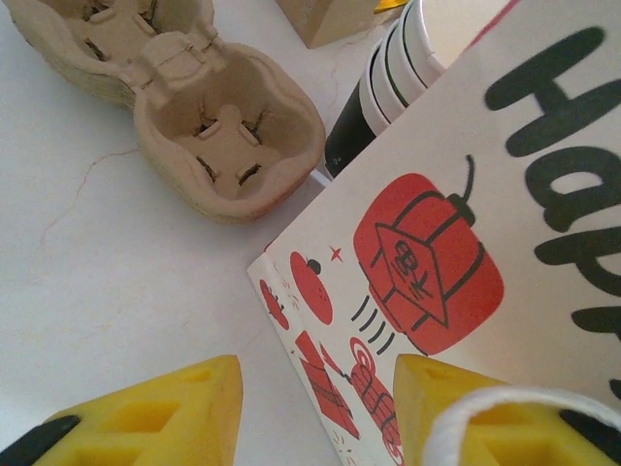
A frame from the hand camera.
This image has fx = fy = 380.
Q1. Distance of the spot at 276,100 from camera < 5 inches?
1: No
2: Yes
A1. 1

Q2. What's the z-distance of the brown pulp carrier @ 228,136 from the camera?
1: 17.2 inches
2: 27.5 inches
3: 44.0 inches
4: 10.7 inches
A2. 4

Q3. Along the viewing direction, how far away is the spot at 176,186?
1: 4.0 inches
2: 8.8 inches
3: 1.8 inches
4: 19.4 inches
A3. 2

